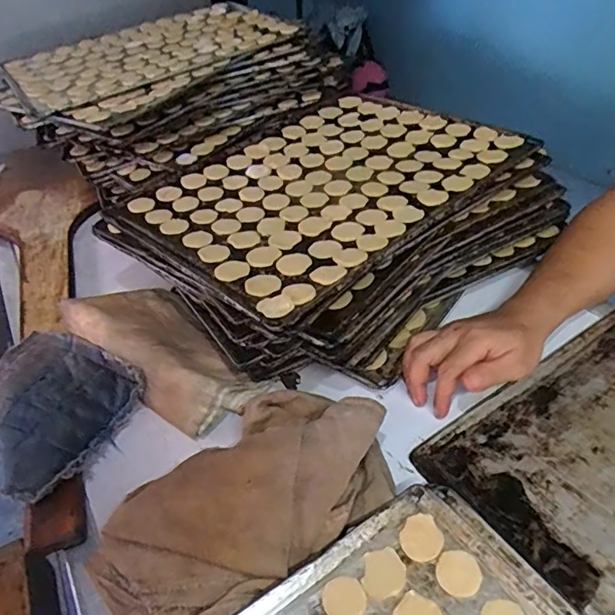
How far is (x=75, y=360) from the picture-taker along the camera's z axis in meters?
0.56

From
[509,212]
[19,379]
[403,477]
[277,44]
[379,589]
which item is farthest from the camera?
[277,44]

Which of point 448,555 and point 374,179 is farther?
point 374,179

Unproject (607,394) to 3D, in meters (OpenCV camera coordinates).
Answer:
(0.294, 0.085, 0.507)

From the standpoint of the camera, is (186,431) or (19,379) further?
(19,379)

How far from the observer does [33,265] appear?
724 millimetres

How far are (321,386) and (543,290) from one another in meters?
0.26

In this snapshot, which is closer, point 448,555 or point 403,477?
point 448,555

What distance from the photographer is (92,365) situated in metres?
0.55

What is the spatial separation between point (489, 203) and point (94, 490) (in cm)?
52.9

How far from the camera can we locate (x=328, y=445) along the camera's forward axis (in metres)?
0.44

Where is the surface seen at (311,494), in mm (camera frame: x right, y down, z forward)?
(3, 151, 413)

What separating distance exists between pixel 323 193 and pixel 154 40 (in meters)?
0.55

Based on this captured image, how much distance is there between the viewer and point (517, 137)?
665 mm

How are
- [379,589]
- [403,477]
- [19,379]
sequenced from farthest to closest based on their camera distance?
[19,379] > [403,477] > [379,589]

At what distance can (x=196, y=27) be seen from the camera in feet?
3.15

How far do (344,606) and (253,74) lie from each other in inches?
30.11

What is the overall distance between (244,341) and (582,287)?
0.37m

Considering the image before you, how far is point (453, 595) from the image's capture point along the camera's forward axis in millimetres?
362

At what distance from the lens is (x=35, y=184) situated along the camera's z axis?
0.90m

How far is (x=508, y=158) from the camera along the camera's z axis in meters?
0.63

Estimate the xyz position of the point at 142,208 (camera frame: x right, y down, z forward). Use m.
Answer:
(-0.199, -0.119, 0.620)

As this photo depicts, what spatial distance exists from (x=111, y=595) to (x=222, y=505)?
0.10m
